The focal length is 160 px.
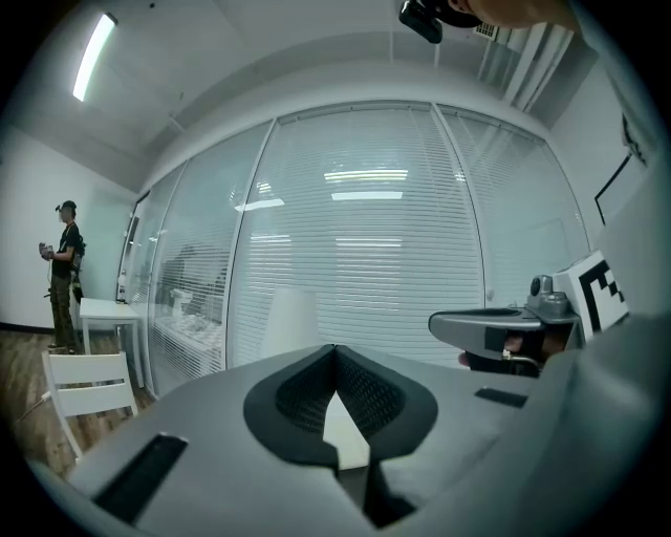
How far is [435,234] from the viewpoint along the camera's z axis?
549 mm

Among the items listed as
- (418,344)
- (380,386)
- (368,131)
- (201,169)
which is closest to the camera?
(380,386)

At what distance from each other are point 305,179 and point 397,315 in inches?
28.35

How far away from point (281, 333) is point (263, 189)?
2.429 ft

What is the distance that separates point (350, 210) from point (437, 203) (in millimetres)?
367

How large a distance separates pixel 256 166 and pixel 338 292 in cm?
87.2

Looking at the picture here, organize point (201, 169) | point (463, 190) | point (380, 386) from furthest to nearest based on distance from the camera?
point (201, 169), point (463, 190), point (380, 386)

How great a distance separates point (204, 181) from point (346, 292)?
1.31m

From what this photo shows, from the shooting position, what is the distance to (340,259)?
601mm

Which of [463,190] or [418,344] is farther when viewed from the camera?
[463,190]

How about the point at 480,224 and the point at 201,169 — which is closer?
the point at 480,224

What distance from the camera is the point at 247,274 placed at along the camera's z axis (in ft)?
2.19

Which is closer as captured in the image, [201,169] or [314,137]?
[314,137]

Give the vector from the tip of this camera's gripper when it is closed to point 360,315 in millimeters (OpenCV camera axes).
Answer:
(79, 119, 439)

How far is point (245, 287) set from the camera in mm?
658

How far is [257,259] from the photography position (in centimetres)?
67.2

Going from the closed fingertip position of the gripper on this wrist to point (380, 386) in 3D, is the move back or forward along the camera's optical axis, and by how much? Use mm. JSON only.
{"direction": "back", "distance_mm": 48}

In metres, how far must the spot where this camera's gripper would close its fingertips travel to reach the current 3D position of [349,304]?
0.46

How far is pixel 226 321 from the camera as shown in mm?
638

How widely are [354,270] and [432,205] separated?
1.387 ft

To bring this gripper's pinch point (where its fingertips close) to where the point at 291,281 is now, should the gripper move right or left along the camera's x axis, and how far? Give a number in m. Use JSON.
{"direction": "left", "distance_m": 0.183}

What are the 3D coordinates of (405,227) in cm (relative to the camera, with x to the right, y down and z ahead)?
(26.9, -15.6, 57.7)

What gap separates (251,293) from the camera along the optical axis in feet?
2.13

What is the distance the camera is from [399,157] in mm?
638

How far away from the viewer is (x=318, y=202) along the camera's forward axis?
2.186ft

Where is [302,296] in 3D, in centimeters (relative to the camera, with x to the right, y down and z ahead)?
(-8.1, 7.2, 38.0)

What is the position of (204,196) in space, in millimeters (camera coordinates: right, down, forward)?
(-912, -493, 868)
